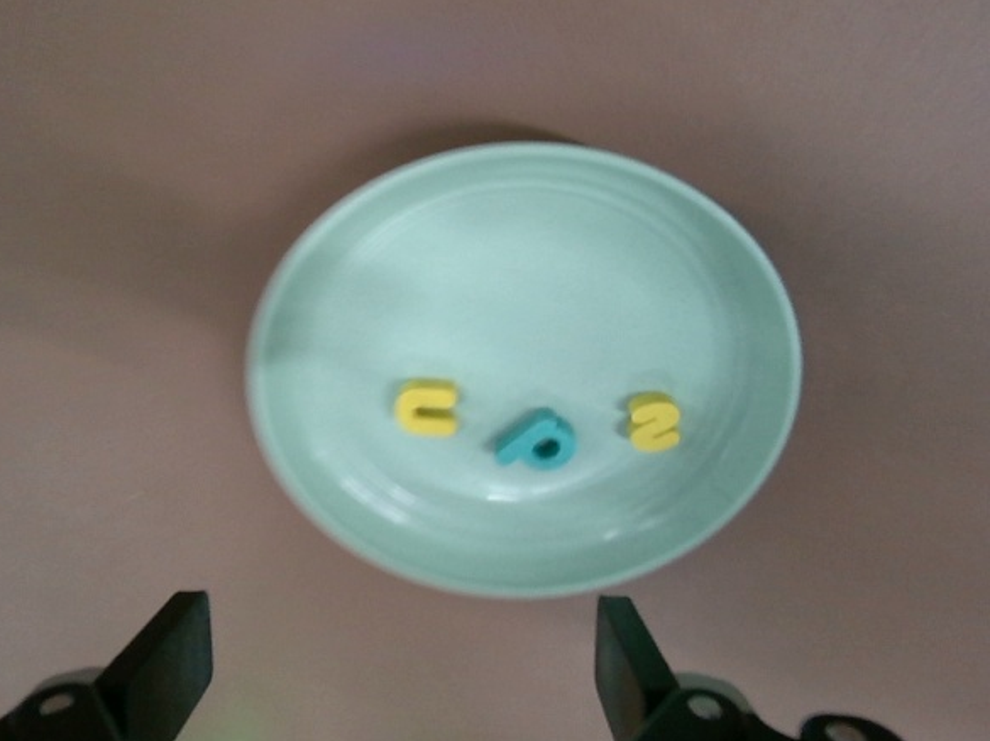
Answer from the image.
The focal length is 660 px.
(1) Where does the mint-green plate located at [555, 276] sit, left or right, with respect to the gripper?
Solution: right
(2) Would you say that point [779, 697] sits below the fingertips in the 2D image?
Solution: Yep.
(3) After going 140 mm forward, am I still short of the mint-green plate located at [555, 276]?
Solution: Nope.
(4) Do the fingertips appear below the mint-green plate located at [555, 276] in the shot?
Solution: Yep.
